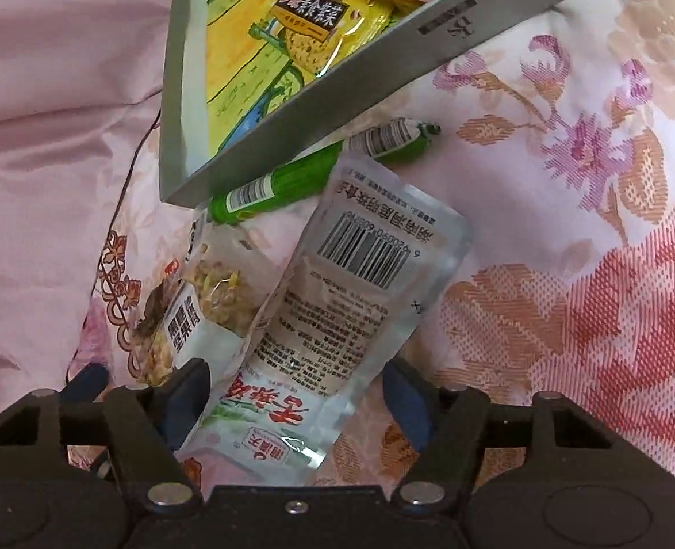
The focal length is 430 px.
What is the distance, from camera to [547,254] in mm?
131

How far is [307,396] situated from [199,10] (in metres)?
0.320

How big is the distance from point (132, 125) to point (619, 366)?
0.412 m

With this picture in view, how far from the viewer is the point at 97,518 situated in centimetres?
4.5

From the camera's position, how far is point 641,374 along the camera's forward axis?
0.105 m

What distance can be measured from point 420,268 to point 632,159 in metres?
0.088

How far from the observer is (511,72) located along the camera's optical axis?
0.141 metres

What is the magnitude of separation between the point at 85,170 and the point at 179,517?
442 millimetres

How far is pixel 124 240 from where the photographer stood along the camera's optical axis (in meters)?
0.332

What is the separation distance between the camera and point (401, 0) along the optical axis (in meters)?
0.151

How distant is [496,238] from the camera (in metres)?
0.143

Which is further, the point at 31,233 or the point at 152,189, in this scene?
the point at 31,233

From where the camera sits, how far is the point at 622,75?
112 millimetres

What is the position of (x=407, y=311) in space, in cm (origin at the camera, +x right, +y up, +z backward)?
(2.7, -1.4, -16.1)

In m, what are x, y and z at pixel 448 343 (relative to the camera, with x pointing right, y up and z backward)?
(0.040, -0.025, -0.150)

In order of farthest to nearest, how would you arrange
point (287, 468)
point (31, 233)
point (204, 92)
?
point (31, 233) → point (204, 92) → point (287, 468)

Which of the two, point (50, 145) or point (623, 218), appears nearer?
point (623, 218)

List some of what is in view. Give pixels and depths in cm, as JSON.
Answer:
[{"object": "nut bag", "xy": [200, 307], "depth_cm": 19.4}, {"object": "silver-white pouch", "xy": [350, 296], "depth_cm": 17.2}]
